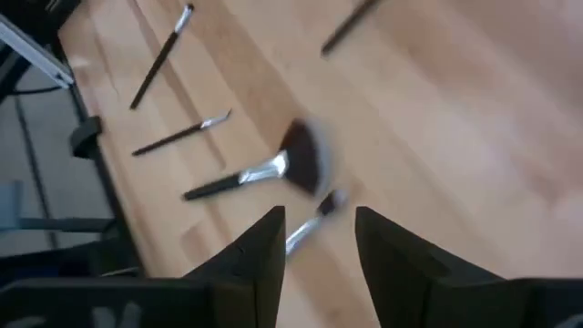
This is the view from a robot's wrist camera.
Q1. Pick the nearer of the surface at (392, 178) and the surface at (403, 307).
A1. the surface at (403, 307)

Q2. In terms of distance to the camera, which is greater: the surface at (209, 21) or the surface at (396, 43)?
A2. the surface at (209, 21)

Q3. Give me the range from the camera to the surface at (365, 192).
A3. 22.4 cm

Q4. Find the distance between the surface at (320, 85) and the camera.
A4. 25.2 cm

